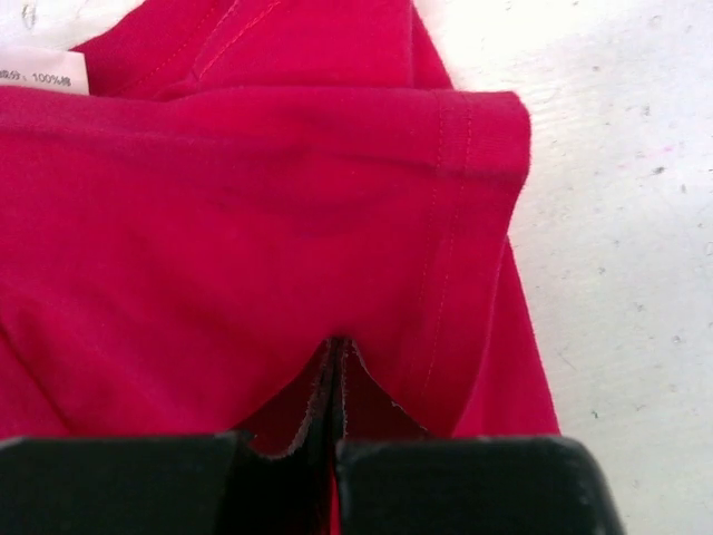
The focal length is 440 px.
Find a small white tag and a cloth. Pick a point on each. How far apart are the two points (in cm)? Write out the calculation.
Small white tag: at (26, 66), depth: about 12.2 cm
Cloth: at (273, 181), depth: about 12.6 cm
Difference across the image: about 7.7 cm
Depth difference = 12.6 - 12.2 = 0.4 cm
Straight-line distance = sqrt(difference across the image^2 + depth difference^2) = sqrt(7.7^2 + 0.4^2) = 7.7 cm
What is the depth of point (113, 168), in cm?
12.8
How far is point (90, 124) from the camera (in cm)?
12.2
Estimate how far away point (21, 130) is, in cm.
12.3
